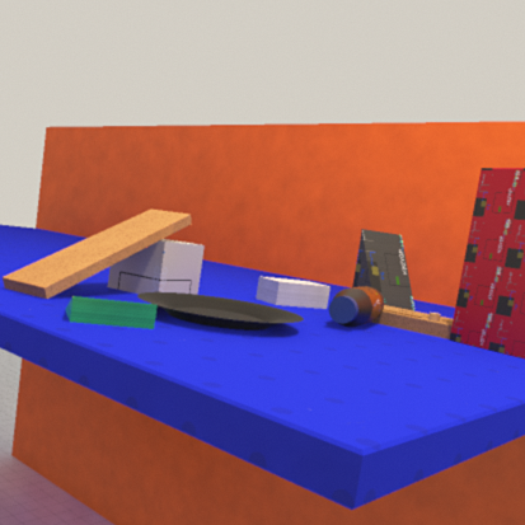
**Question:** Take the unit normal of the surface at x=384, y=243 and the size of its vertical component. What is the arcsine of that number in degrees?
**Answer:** 28

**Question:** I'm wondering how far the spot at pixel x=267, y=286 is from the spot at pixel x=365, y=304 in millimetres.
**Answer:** 198

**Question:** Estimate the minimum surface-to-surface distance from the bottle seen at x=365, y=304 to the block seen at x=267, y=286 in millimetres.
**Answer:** 79

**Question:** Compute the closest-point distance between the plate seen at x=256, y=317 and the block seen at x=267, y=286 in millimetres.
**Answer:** 148

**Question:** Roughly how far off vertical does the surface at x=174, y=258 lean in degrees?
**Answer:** 0

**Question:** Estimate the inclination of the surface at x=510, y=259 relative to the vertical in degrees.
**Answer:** 0

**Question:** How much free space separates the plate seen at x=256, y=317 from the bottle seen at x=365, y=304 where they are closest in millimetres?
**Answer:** 48

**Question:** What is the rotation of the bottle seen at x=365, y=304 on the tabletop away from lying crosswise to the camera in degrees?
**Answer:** 69

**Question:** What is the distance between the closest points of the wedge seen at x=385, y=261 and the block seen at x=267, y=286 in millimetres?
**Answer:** 87

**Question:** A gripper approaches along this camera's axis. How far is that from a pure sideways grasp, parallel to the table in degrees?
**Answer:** 2

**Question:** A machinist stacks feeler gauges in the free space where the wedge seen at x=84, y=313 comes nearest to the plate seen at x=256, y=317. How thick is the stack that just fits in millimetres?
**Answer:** 13

